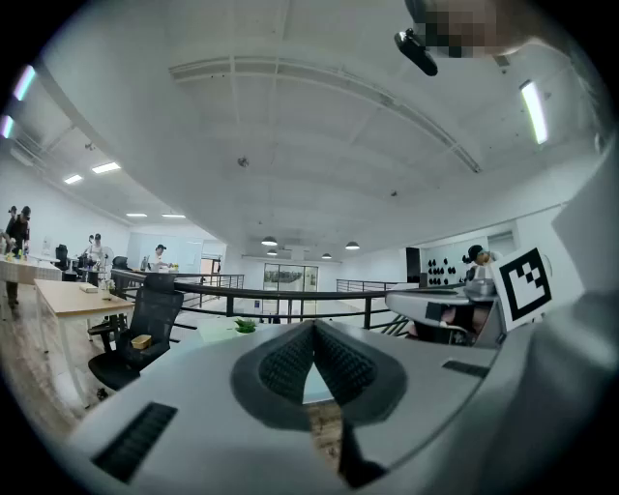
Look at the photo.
How much distance lies between the spot at [338, 225] and the spot at [338, 177], point to point (meters)?
2.82
Compared with the spot at [319, 245], is the spot at [204, 189] closer to the camera?
Yes
The spot at [338, 177] and the spot at [338, 225]: which of them is farther from the lens?
spot at [338, 225]
how far is it the spot at [349, 209] to the spot at [204, 189]
Report lengths in meters.
4.33
Could you estimate how far the spot at [433, 204] is from the camera (meters)?
3.21
farther from camera: the spot at [399, 126] than the spot at [349, 209]?
No
What is the distance between the spot at [433, 204] and the spot at [399, 126], measured point to point (meters)?
2.49
